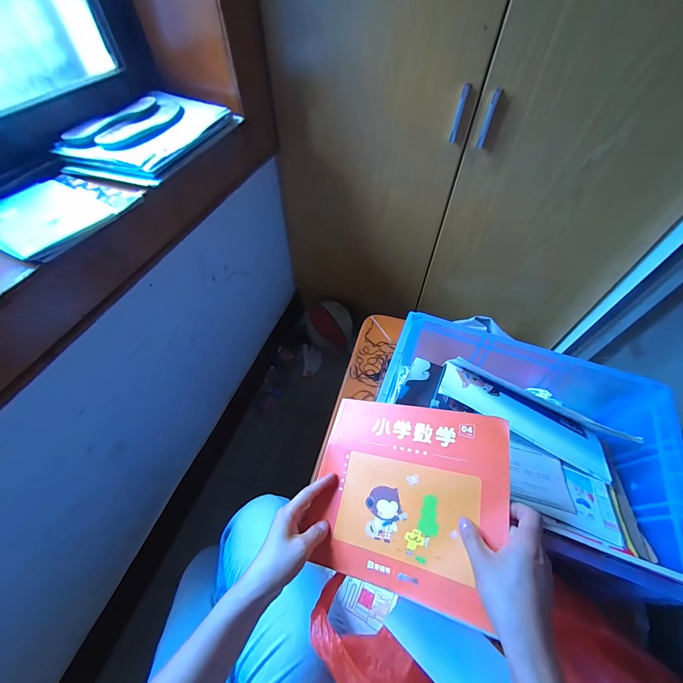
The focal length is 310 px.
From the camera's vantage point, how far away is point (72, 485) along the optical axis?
1.953 ft

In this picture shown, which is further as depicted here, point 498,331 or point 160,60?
point 498,331

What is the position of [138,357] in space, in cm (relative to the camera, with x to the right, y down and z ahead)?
(-42.8, 3.4, 64.9)

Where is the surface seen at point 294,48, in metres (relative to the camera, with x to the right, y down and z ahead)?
(-0.107, -0.667, 0.699)

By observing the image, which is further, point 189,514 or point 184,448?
point 189,514

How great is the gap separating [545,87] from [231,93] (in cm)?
66.0

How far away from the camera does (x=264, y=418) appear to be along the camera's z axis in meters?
1.17

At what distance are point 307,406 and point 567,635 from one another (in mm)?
903

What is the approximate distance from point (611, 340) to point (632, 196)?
35.4 cm

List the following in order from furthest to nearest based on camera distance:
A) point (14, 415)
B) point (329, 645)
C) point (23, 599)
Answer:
point (23, 599) > point (14, 415) > point (329, 645)

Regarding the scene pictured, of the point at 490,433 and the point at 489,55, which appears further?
the point at 489,55

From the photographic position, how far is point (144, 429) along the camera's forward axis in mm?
725

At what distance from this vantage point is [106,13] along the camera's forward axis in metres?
0.60

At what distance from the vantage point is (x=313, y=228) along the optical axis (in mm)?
1029

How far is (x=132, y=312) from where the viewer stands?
0.59m

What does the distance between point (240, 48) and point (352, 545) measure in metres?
0.94

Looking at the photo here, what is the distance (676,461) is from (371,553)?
18.39 inches

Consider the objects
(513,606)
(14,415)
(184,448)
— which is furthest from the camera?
(184,448)

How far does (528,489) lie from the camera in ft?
1.53

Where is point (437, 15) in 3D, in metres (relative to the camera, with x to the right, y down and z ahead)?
(0.177, -0.602, 0.567)

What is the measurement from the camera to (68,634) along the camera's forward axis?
646 mm

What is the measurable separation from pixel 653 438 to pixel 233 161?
38.43 inches

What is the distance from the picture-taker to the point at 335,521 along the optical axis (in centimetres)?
40.7
